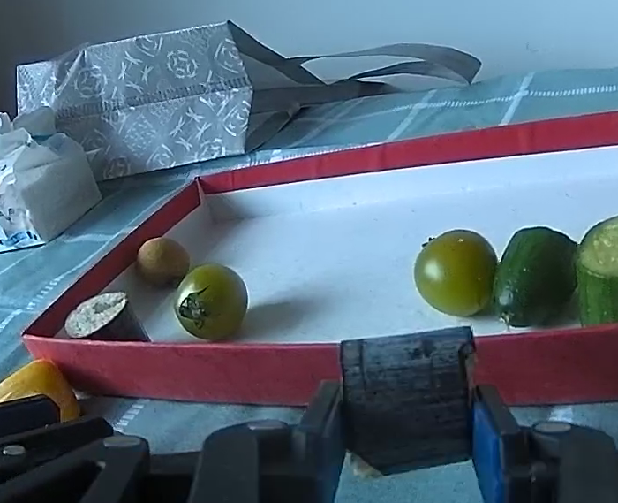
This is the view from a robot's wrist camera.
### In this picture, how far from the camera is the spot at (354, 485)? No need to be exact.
The depth is 20 cm.

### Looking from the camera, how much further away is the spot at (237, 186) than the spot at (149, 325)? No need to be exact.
The spot at (237, 186) is farther by 9 cm.

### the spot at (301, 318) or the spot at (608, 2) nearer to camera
The spot at (301, 318) sits closer.

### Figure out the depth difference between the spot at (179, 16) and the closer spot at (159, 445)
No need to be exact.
That's about 64 cm.

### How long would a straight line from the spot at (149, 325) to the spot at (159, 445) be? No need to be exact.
Roughly 10 cm in a straight line.

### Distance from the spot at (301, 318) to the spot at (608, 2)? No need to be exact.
They're about 54 cm apart.

